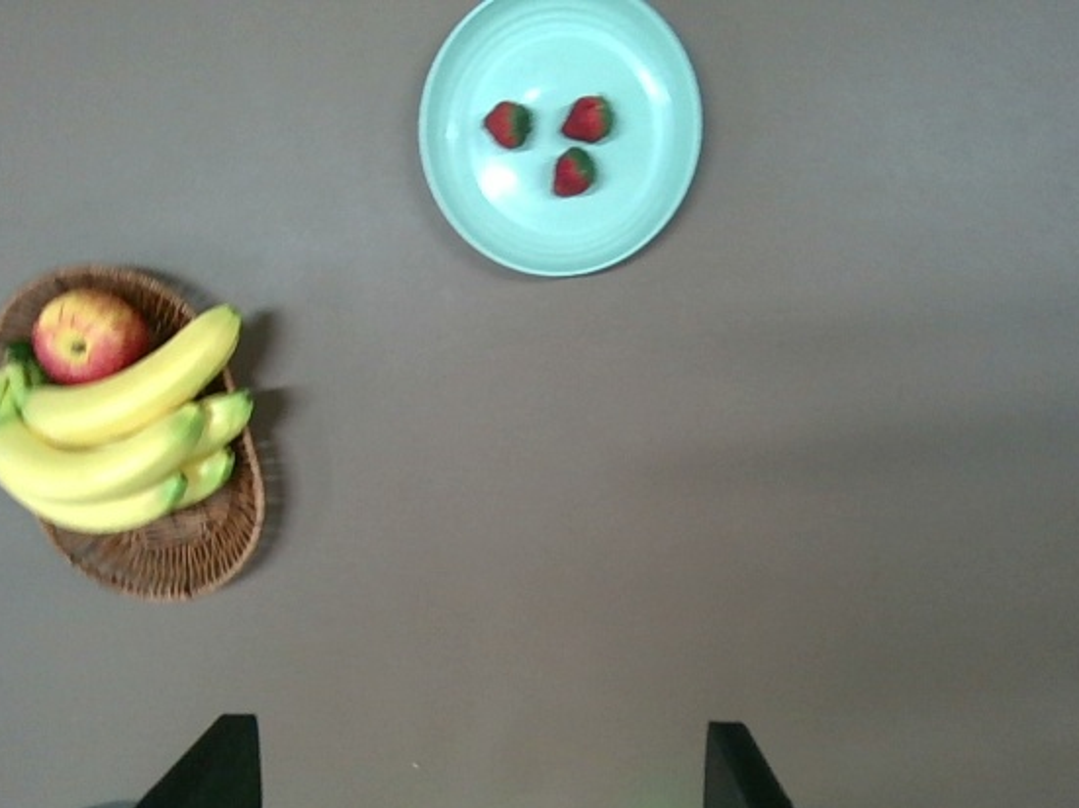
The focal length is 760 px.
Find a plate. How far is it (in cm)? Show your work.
Pixel: (539, 53)
Endpoints: (420, 137), (700, 137)
Size in pixels = 700 - 420 = 280 px
Real size ≈ 20.0 cm
Depth = focal length · real size / size in pixels = 760 · 20.0 / 280 = 54.3 cm
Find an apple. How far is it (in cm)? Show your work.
Pixel: (87, 333)
Endpoints: (37, 359), (133, 310)
Size in pixels = √((133 - 37)² + (359 - 310)²) = 108 px
Real size ≈ 7.6 cm
Depth = focal length · real size / size in pixels = 760 · 7.6 / 108 = 53.5 cm
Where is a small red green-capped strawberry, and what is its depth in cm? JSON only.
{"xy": [510, 122], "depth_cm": 52.9}
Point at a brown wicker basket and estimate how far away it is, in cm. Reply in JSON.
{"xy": [183, 556], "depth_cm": 65.3}
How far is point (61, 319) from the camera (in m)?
0.54
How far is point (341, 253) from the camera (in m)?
0.59
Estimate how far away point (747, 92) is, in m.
0.55
